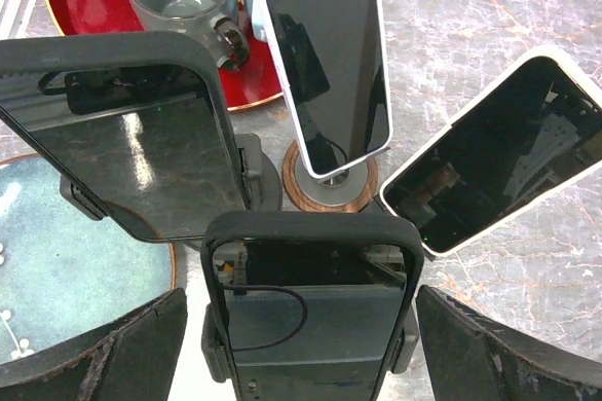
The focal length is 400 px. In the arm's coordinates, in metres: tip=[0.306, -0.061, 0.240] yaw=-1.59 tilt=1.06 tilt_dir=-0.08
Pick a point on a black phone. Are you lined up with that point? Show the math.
Black phone: pixel (312, 288)
Going straight down, the gripper lands at: (301, 298)
Offset right in the image ≈ 0.004 m
Offset up in the image ≈ 0.003 m
Image right, in the arm's axes = (cos(yaw), sin(yaw)) = (cos(-1.59), sin(-1.59)) = (-0.019, -1.000)
Image up, in the arm's axes = (-sin(yaw), cos(yaw)) = (1.000, -0.019)
Move = offset right × image right + offset up × image up = 0.004 × (-0.019, -1.000) + 0.003 × (1.000, -0.019) = (0.003, -0.004) m
New position = tip + move = (0.306, -0.061) + (0.003, -0.004) = (0.309, -0.065) m
Distance to move = √(0.003² + (-0.004)²) = 0.005 m
Lined up (within 0.02 m)? 0.005 < 0.02, so yes
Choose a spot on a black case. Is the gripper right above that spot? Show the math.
Black case: pixel (262, 225)
Going straight down, the gripper lands at: (301, 298)
Offset right in the image ≈ -0.014 m
Offset up in the image ≈ 0.021 m
Image right, in the arm's axes = (cos(yaw), sin(yaw)) = (cos(-1.59), sin(-1.59)) = (-0.019, -1.000)
Image up, in the arm's axes = (-sin(yaw), cos(yaw)) = (1.000, -0.019)
Move = offset right × image right + offset up × image up = -0.014 × (-0.019, -1.000) + 0.021 × (1.000, -0.019) = (0.021, 0.014) m
New position = tip + move = (0.306, -0.061) + (0.021, 0.014) = (0.327, -0.047) m
Distance to move = √(0.021² + 0.014²) = 0.025 m
Lined up (within 0.02 m)? 0.025 ≥ 0.02, so no
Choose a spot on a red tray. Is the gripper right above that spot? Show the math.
Red tray: pixel (251, 86)
Going straight down, the gripper lands at: (301, 298)
Offset right in the image ≈ -0.028 m
Offset up in the image ≈ 0.216 m
Image right, in the arm's axes = (cos(yaw), sin(yaw)) = (cos(-1.59), sin(-1.59)) = (-0.019, -1.000)
Image up, in the arm's axes = (-sin(yaw), cos(yaw)) = (1.000, -0.019)
Move = offset right × image right + offset up × image up = -0.028 × (-0.019, -1.000) + 0.216 × (1.000, -0.019) = (0.217, 0.024) m
New position = tip + move = (0.306, -0.061) + (0.217, 0.024) = (0.523, -0.037) m
Distance to move = √(0.217² + 0.024²) = 0.218 m
Lined up (within 0.02 m)? 0.218 ≥ 0.02, so no
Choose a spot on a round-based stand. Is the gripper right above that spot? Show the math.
Round-based stand: pixel (346, 192)
Going straight down, the gripper lands at: (301, 298)
Offset right in the image ≈ 0.065 m
Offset up in the image ≈ 0.111 m
Image right, in the arm's axes = (cos(yaw), sin(yaw)) = (cos(-1.59), sin(-1.59)) = (-0.019, -1.000)
Image up, in the arm's axes = (-sin(yaw), cos(yaw)) = (1.000, -0.019)
Move = offset right × image right + offset up × image up = 0.065 × (-0.019, -1.000) + 0.111 × (1.000, -0.019) = (0.110, -0.067) m
New position = tip + move = (0.306, -0.061) + (0.110, -0.067) = (0.416, -0.128) m
Distance to move = √(0.110² + (-0.067)²) = 0.129 m
Lined up (within 0.02 m)? 0.129 ≥ 0.02, so no
